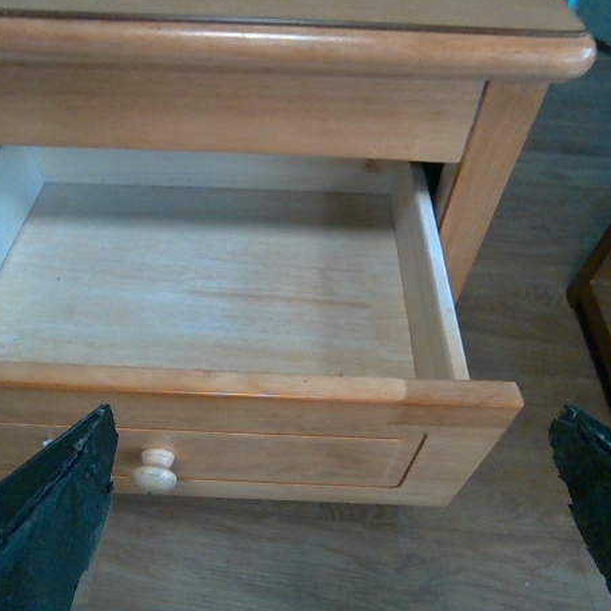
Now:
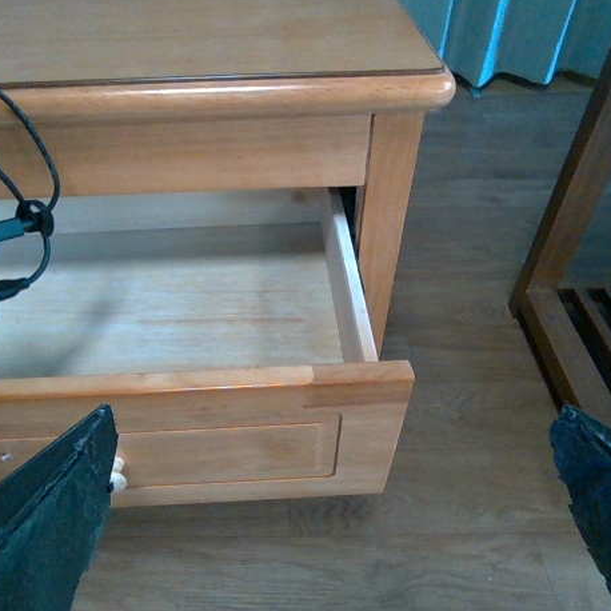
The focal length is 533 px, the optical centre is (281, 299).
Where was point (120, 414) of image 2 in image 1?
[178, 413]
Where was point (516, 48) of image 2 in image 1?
[598, 7]
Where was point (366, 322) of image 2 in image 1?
[453, 323]
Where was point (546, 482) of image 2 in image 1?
hidden
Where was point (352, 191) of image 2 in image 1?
[440, 166]
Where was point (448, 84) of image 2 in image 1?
[588, 51]
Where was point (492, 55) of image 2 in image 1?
hidden
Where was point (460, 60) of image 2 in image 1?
hidden
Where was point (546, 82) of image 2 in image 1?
out of view
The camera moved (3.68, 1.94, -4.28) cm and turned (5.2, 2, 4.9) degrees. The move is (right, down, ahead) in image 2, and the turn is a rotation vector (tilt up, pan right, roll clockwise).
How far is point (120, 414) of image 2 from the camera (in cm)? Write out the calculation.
Match in image 1: (178, 413)
Lens distortion: small
Without the rotation = (178, 413) rotated by (-5.2, -2, -4.9) degrees = (168, 475)
Disparity in y = 475 − 414 = 61 px
Pixels from centre = 475 − 299 = 176 px
Depth = (focal length × move down − pixels from centre × move ahead) / disparity = (533 × 1.94 − 176 × (-4.28)) / 61 = (1034.02 − (-753.28)) / 61 = 1787.3 / 61 = 29.3 cm
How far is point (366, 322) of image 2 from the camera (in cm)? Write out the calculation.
Match in image 1: (453, 323)
Lens distortion: small
Without the rotation = (453, 323) rotated by (-5.2, -2, -4.9) degrees = (437, 357)
Disparity in x = 437 − 366 = 71 px
Pixels from centre = 437 − 281 = 156 px
Depth = (focal length × move right − pixels from centre × move ahead) / disparity = (533 × 3.68 − 156 × (-4.28)) / 71 = (1961.44 − (-667.68)) / 71 = 2629.12 / 71 = 37.0 cm
